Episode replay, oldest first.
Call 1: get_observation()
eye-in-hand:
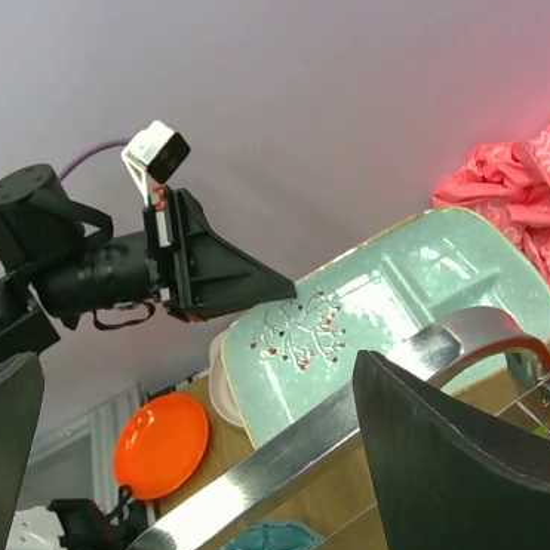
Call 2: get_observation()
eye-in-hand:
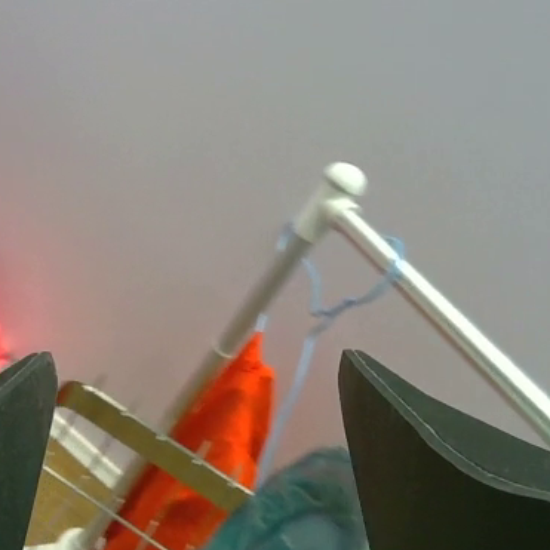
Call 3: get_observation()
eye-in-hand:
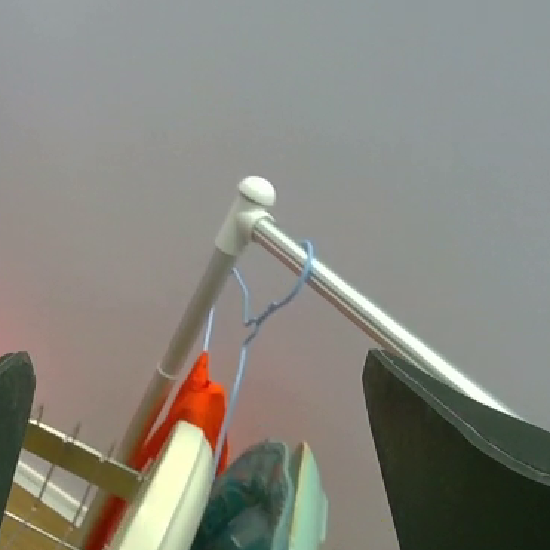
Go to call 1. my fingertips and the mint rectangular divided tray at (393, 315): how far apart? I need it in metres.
0.288
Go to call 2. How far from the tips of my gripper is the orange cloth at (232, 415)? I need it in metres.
0.400
